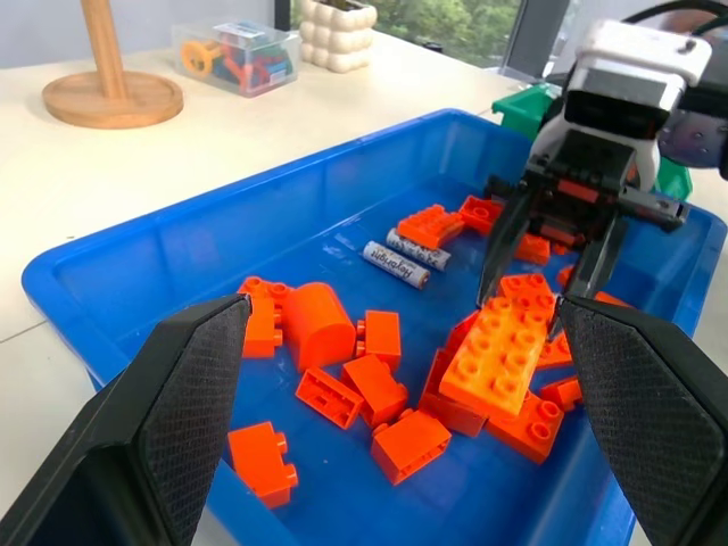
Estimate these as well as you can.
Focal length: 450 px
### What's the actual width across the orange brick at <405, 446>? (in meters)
0.03m

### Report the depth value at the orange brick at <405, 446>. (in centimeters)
19cm

